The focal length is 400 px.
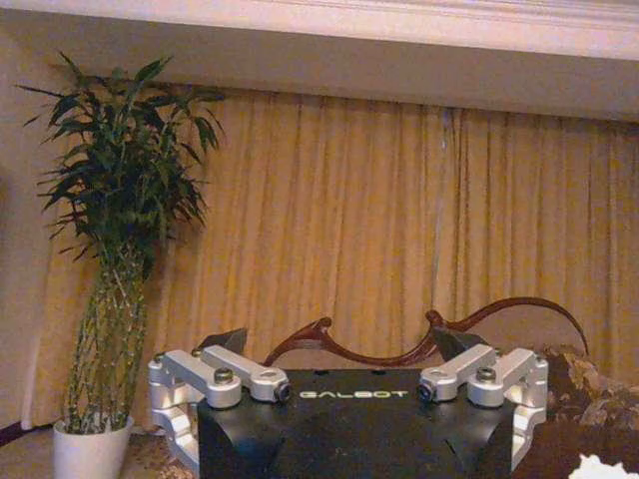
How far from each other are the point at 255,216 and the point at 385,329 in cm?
113.6

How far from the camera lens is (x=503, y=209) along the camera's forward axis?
2.641 meters

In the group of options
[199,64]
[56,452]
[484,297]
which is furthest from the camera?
[484,297]

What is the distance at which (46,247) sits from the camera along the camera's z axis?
8.147 feet

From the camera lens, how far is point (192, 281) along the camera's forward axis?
2537 mm

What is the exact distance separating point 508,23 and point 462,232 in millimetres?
1222

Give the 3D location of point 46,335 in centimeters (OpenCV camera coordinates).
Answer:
(-175.4, 57.8, 246.5)

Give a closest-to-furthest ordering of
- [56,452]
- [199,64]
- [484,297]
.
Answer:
[56,452] → [199,64] → [484,297]

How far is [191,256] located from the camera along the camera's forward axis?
2553 millimetres

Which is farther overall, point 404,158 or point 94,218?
point 404,158

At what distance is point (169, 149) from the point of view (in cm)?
201.5

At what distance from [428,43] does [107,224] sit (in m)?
1.762

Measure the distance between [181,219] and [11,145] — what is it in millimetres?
987

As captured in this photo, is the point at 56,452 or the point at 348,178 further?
the point at 348,178

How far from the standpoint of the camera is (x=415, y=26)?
1887mm

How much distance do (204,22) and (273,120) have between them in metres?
0.849

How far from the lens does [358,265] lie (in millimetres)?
2575

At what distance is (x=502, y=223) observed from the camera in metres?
2.630

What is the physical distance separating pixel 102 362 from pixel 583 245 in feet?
9.814

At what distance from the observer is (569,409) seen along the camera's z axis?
5.438 ft

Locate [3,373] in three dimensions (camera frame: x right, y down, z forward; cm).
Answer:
(-184.9, 74.8, 224.8)

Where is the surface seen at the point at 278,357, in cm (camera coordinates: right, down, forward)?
(-22.0, 56.6, 196.3)

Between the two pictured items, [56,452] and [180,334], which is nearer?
[56,452]
